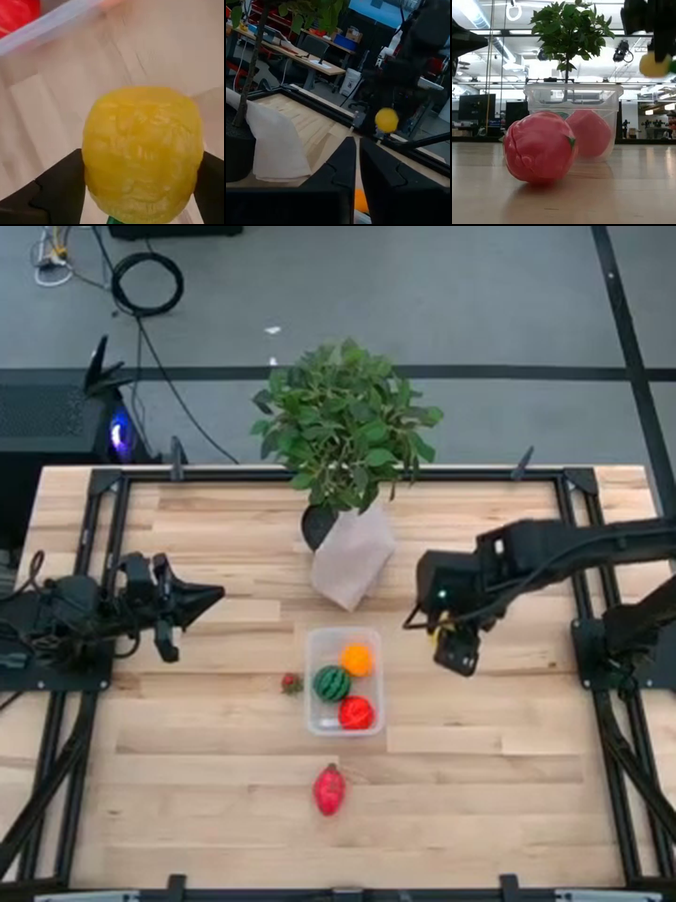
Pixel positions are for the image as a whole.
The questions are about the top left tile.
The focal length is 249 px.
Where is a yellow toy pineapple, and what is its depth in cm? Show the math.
Position in the image: (142, 157)
Opposite edges: (85, 173), (199, 163)
Span in pixels = √((199 − 85)² + (173 − 163)²) = 114 px
Physical span ≈ 4.1 cm
Depth = focal length × physical span ÷ span in pixels = 249 × 4.1 ÷ 114 = 9.0 cm
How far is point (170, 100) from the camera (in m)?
0.087
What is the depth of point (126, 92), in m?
0.091
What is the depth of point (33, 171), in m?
0.290
